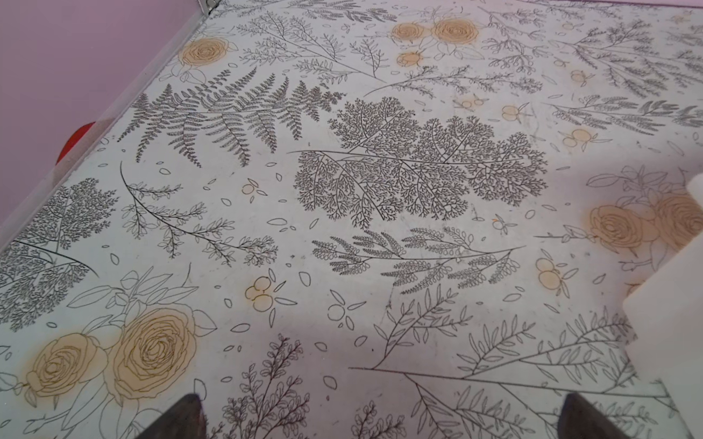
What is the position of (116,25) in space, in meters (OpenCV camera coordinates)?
(-0.208, -0.163, 0.338)

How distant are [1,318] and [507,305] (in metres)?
0.248

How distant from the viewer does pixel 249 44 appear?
317 millimetres

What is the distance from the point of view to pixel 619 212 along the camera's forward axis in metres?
0.186

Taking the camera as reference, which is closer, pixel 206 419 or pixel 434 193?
pixel 206 419

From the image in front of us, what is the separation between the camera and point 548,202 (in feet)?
0.640

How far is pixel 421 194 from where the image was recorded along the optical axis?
0.684 ft

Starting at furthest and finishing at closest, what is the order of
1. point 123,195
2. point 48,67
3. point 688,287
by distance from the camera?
point 48,67
point 123,195
point 688,287

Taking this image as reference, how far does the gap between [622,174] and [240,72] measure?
281 mm

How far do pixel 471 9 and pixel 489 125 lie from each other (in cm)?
14.7

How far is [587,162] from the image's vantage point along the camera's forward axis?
0.682 ft

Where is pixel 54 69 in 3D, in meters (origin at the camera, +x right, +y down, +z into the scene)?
(-0.226, -0.109, 0.295)

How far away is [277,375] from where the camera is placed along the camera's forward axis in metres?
0.164

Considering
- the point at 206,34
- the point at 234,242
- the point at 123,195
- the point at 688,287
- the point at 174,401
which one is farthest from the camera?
the point at 206,34

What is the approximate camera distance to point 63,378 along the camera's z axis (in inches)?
6.91

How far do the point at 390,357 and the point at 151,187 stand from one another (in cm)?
17.5

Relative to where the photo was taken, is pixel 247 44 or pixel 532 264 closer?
pixel 532 264

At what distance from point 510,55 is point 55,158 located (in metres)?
0.370

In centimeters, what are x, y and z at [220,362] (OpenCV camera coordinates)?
(-5.8, 6.0, 17.1)

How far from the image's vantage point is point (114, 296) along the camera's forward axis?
0.195 meters

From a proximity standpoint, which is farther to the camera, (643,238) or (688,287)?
(643,238)

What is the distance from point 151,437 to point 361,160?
0.173m

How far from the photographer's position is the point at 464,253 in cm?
18.5
